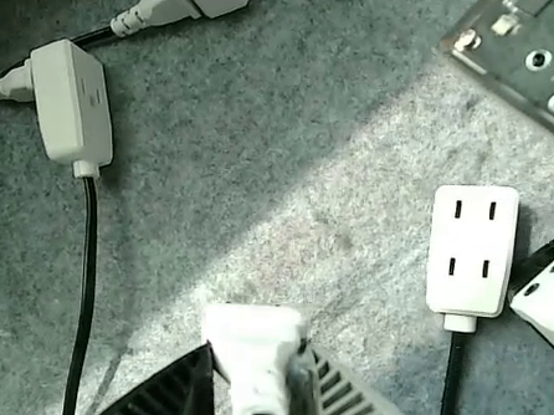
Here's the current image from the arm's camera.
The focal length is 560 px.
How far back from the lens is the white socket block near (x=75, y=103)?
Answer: Roughly 232 mm.
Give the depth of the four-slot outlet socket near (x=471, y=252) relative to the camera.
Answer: Roughly 222 mm.
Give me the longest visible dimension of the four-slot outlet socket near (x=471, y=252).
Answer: Roughly 52 mm.
